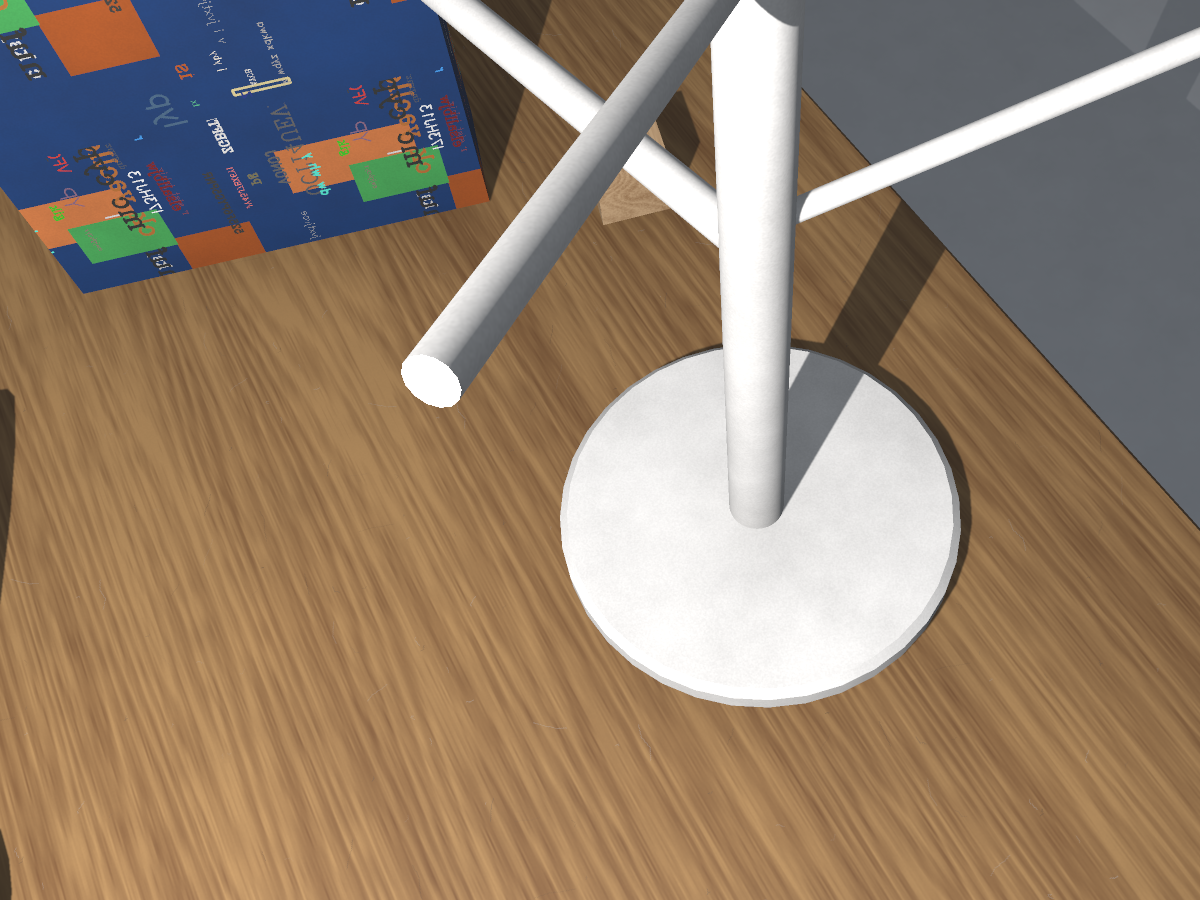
### I want to know how far point (865, 516) is from the camera.
0.448 m

### From this vantage point, how far off is point (1021, 734)?
0.417 m

### So how far away from us is point (5, 208) in this picture?
0.592 m

### How far are point (632, 470) and point (1143, 271) from each other?
1.264 m

### Can you see whether point (41, 111) or point (1143, 271) is farther from the camera?
point (1143, 271)

### Estimate, in the real 3D scene, the distance from point (41, 111) to point (829, 146).
0.326 m

### How much depth separates point (632, 470) from point (829, 146)?
0.087 m

### How much is the distance from point (1021, 734) to point (865, 516)?
0.091 m

